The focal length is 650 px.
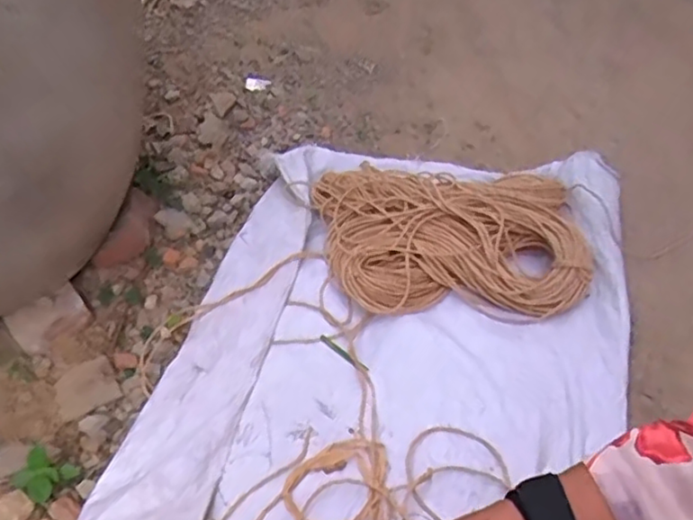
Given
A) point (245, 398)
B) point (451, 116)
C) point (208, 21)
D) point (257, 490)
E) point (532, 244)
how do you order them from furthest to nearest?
point (208, 21) → point (451, 116) → point (532, 244) → point (245, 398) → point (257, 490)

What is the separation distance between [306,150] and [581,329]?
2.270ft

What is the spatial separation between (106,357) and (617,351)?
0.841 metres

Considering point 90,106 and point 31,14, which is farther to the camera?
point 90,106

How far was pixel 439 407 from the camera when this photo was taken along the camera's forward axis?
1018 mm

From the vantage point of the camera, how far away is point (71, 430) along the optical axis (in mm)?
1030

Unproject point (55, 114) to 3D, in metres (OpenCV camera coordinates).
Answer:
(-0.398, -0.199, 0.885)

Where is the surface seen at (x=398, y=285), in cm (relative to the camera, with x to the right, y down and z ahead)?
(9.1, 4.5, 113.3)

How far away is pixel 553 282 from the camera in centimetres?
109.9

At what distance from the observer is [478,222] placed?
1.200 m

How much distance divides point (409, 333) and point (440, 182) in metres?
0.355

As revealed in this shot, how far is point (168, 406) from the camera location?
40.47 inches

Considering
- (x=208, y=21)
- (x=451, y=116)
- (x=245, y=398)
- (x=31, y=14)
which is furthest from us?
(x=208, y=21)

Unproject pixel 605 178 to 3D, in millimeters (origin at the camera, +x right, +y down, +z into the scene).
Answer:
(516, -162, 1277)

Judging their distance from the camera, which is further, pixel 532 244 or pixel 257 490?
pixel 532 244

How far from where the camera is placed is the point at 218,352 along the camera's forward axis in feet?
3.602

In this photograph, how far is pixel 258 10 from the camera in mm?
2003

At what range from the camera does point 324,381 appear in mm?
1065

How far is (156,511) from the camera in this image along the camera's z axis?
0.871 metres

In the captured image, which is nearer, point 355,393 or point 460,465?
point 460,465

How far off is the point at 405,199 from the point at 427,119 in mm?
448

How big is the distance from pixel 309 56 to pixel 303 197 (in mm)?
671

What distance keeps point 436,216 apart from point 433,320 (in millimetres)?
206
